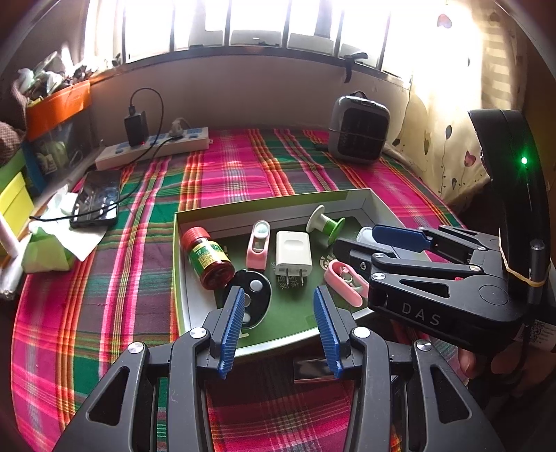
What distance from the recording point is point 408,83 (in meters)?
0.44

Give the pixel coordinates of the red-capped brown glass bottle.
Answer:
(209, 257)

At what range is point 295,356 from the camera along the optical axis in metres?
0.15

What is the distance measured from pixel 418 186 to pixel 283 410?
0.46m

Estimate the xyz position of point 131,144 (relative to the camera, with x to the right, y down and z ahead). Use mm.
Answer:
(-299, -188, 333)

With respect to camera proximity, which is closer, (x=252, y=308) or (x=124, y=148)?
(x=252, y=308)

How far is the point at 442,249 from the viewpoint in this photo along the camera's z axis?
13.4 centimetres

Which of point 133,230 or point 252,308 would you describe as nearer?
point 252,308

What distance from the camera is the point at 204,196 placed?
0.27 metres

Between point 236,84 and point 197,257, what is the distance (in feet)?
1.51

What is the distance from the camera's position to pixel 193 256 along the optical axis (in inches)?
6.72

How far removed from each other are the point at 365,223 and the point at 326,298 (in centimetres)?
18.9

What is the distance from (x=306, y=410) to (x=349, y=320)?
0.10 meters

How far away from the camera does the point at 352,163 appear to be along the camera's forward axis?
0.40 metres

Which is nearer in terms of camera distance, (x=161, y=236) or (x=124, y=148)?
(x=161, y=236)

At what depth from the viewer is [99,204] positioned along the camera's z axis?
0.726 ft

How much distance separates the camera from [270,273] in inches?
7.84

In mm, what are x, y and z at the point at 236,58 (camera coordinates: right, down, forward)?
(-97, -422, 370)
